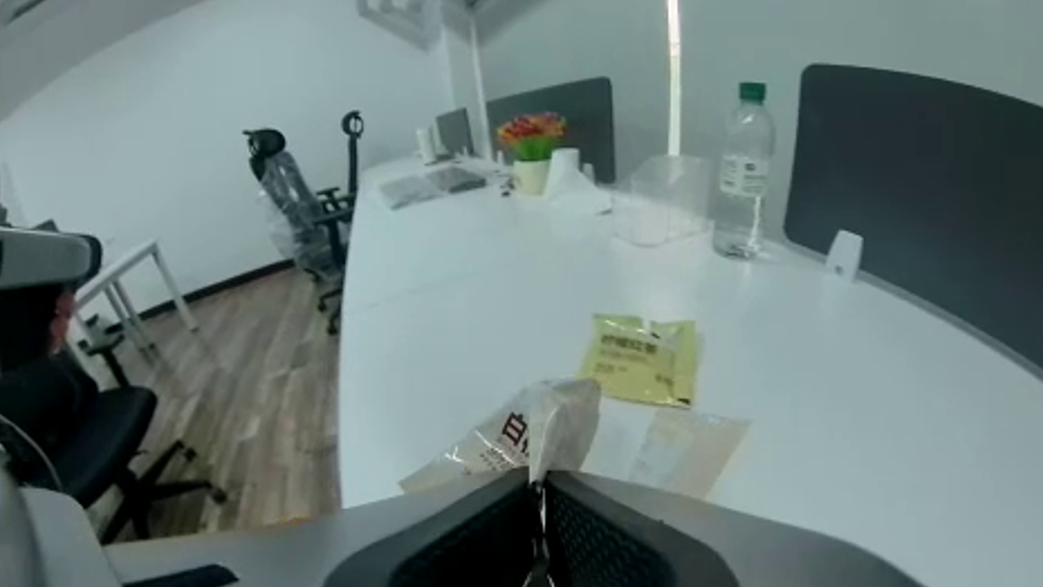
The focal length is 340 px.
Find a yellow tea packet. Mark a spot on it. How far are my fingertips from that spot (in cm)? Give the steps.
Where the fingertips would meet: at (519, 467), depth ≈ 10.7 cm
Yellow tea packet: at (644, 361), depth ≈ 26.0 cm
Forward = object depth − fingertip depth = 26.0 − 10.7 = 15.3 cm
Right of the fingertips ≈ 9.0 cm
Down from the fingertips ≈ -1.1 cm
Total distance = √(forward² + right² + down²) = √(15.3² + 9.0² + (-1.1)²) = 17.8 cm
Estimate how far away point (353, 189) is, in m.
2.199
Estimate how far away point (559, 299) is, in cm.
37.2
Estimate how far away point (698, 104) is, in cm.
76.3
